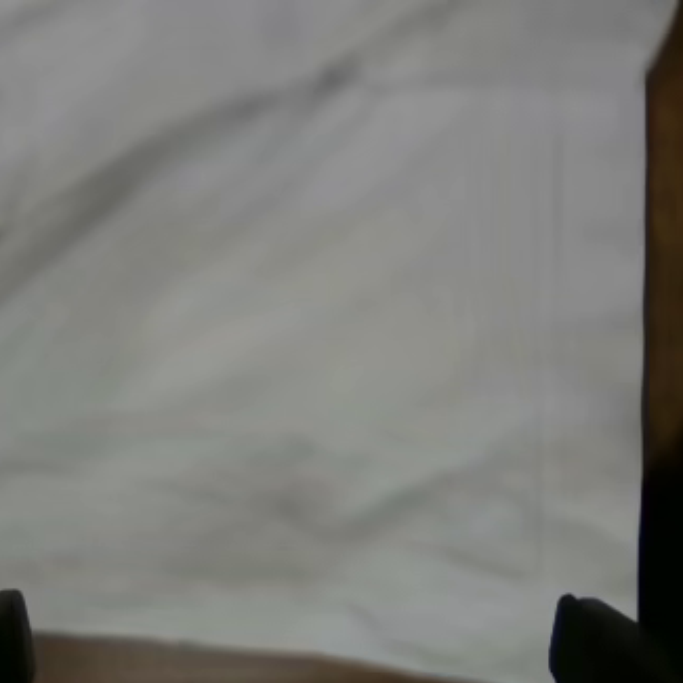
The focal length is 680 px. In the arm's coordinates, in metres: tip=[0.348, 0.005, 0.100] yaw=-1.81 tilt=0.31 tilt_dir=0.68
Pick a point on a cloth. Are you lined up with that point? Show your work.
Cloth: at (141, 280)
Going straight down, the gripper lands at: (404, 406)
Error right in the image ≈ -0.083 m
Error up in the image ≈ 0.034 m
Image right, in the arm's axes = (cos(yaw), sin(yaw)) = (cos(-1.81), sin(-1.81)) = (-0.237, -0.972)
Image up, in the arm's axes = (-sin(yaw), cos(yaw)) = (0.972, -0.237)
Move = error right × image right + error up × image up = -0.083 × (-0.237, -0.972) + 0.034 × (0.972, -0.237) = (0.053, 0.073) m
Target = tip + move = (0.348, 0.005) + (0.053, 0.073) = (0.401, 0.078) m
Length of the move = √(0.053² + 0.073²) = 0.090 m
Lined up (within 0.02 m)? 0.090 ≥ 0.02, so no
